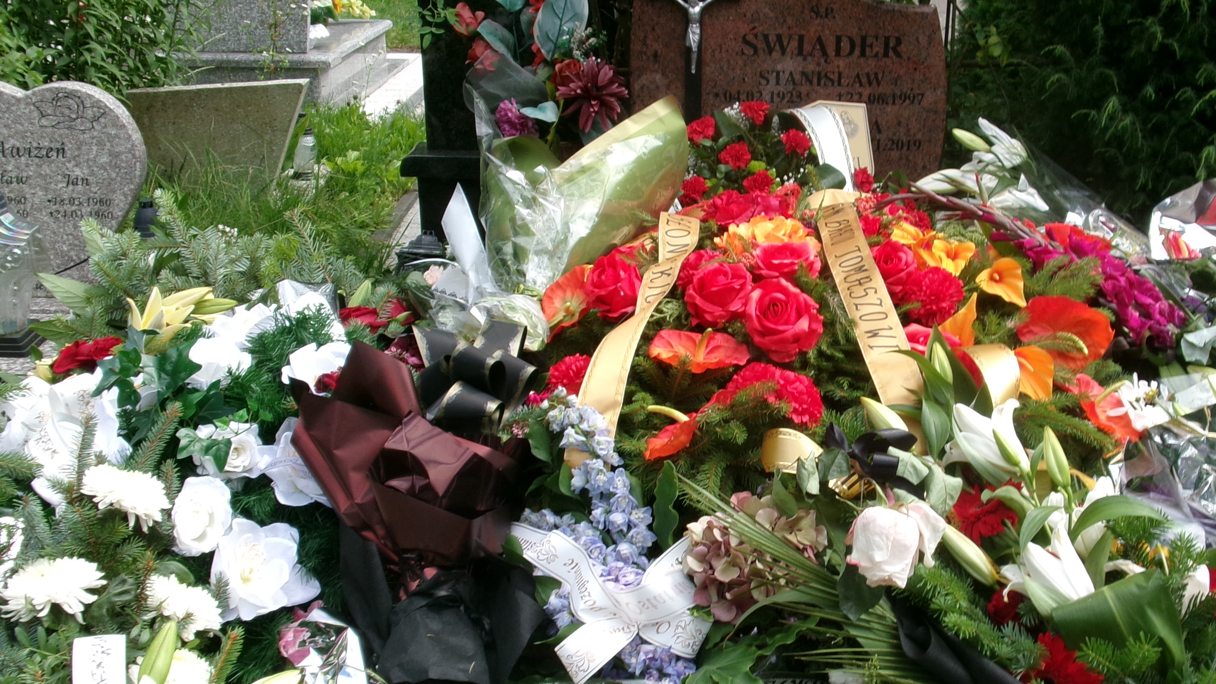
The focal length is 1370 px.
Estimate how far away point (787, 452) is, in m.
1.99
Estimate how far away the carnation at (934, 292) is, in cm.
215.0
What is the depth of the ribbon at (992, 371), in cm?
200.0
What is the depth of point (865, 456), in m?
1.78
